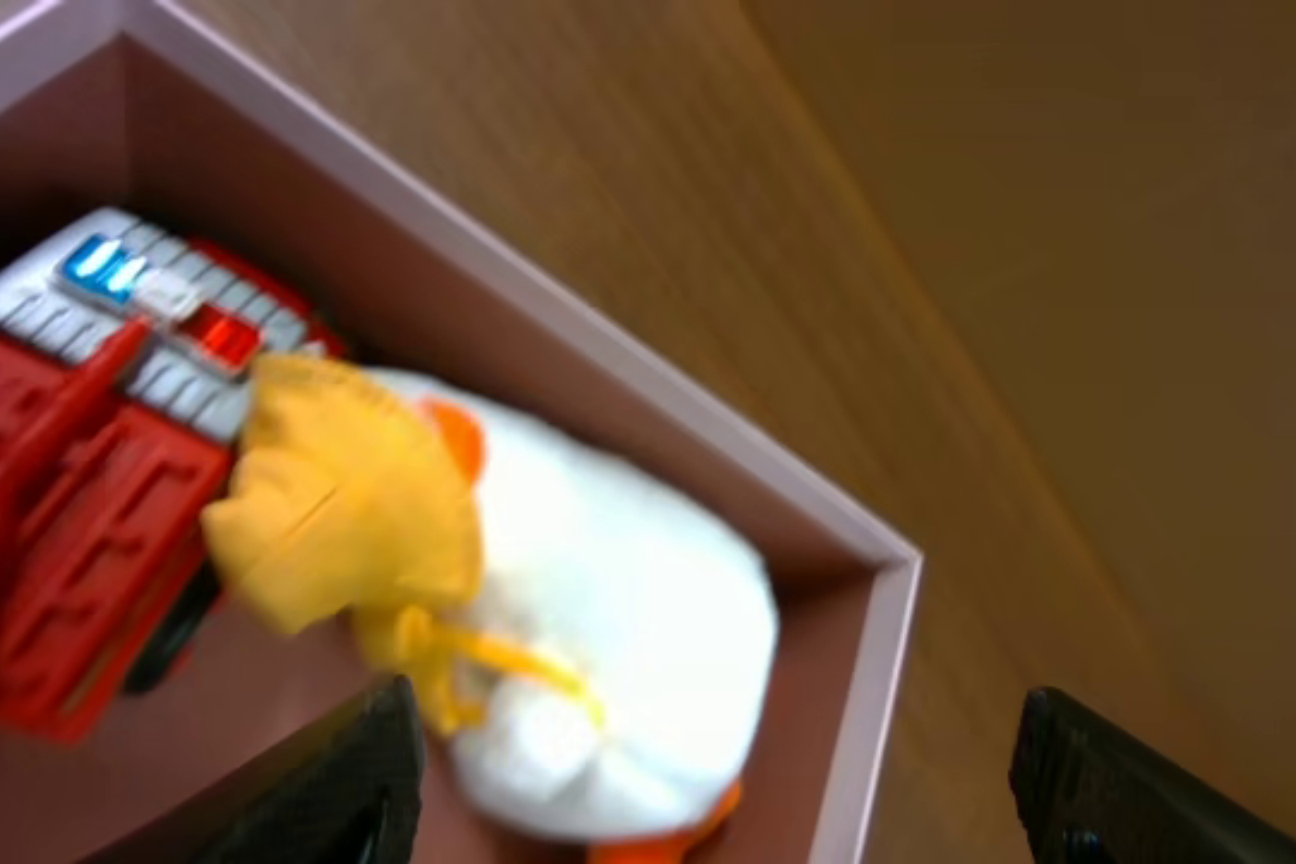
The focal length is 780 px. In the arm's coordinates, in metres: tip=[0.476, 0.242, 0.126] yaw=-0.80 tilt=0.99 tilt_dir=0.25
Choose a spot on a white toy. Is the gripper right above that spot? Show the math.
White toy: at (582, 658)
Where the gripper would land: (515, 722)
Gap right in the picture ≈ 0.010 m
Gap up in the picture ≈ 0.012 m
Picture right, in the arm's axes = (cos(yaw), sin(yaw)) = (cos(-0.80), sin(-0.80)) = (0.697, -0.717)
Picture up, in the arm's axes = (-sin(yaw), cos(yaw)) = (0.717, 0.697)
Move = gap right × picture right + gap up × picture up = 0.010 × (0.697, -0.717) + 0.012 × (0.717, 0.697) = (0.016, 0.001) m
Target = tip + move = (0.476, 0.242) + (0.016, 0.001) = (0.492, 0.243) m
Distance to move = √(0.016² + 0.001²) = 0.016 m
Lined up (within 0.02 m)? 0.016 < 0.02, so yes
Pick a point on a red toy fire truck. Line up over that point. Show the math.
Red toy fire truck: at (128, 320)
Where the gripper would land: (515, 722)
Gap right in the picture ≈ -0.074 m
Gap up in the picture ≈ 0.058 m
Picture right, in the arm's axes = (cos(yaw), sin(yaw)) = (cos(-0.80), sin(-0.80)) = (0.697, -0.717)
Picture up, in the arm's axes = (-sin(yaw), cos(yaw)) = (0.717, 0.697)
Move = gap right × picture right + gap up × picture up = -0.074 × (0.697, -0.717) + 0.058 × (0.717, 0.697) = (-0.010, 0.093) m
Target = tip + move = (0.476, 0.242) + (-0.010, 0.093) = (0.466, 0.335) m
Distance to move = √((-0.010)² + 0.093²) = 0.094 m
Lined up to begin with (within 0.02 m)? 0.094 ≥ 0.02, so no
